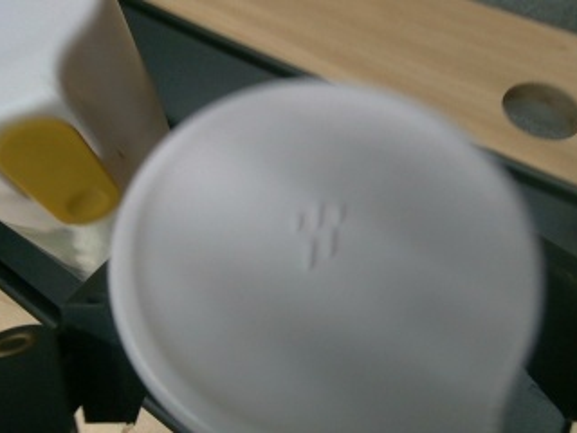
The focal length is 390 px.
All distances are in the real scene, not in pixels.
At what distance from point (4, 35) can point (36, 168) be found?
28mm

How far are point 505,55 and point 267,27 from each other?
0.571 ft

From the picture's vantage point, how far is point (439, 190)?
60 mm

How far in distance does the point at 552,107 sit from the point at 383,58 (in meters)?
0.12

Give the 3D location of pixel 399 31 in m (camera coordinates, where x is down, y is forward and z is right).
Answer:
(-0.138, 0.291, 0.083)

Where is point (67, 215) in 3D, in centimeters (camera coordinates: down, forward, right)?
(0.0, 9.0, -5.1)

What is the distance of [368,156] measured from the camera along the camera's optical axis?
6.3 cm

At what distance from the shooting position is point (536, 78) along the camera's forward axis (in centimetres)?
26.5

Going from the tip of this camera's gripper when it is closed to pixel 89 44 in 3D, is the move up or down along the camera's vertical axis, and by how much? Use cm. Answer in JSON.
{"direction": "up", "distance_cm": 4.4}

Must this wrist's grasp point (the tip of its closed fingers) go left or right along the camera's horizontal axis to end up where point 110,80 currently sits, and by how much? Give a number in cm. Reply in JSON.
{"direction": "left", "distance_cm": 5.0}

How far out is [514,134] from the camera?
24.3 centimetres

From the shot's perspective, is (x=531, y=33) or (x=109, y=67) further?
(x=531, y=33)

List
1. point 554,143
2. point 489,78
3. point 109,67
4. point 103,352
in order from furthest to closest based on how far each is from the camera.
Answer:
point 489,78
point 554,143
point 109,67
point 103,352

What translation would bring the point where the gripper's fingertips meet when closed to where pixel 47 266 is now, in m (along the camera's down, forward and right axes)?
(0.016, 0.081, -0.129)

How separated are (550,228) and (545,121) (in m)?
0.10

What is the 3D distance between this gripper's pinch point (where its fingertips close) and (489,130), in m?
0.19

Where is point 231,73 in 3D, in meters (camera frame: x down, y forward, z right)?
(-0.094, 0.257, -0.037)

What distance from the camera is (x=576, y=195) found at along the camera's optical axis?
200 millimetres

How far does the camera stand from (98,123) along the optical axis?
83 millimetres

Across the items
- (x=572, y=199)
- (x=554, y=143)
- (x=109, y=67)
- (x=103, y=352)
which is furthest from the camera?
(x=554, y=143)

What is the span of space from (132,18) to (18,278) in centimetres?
20.1

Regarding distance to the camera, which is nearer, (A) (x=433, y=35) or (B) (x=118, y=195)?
(B) (x=118, y=195)

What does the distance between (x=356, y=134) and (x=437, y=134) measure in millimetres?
13

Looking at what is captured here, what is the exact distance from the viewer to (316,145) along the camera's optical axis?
0.06 meters

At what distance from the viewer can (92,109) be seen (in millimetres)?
81

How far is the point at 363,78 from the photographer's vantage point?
0.27m

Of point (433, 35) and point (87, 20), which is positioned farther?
point (433, 35)
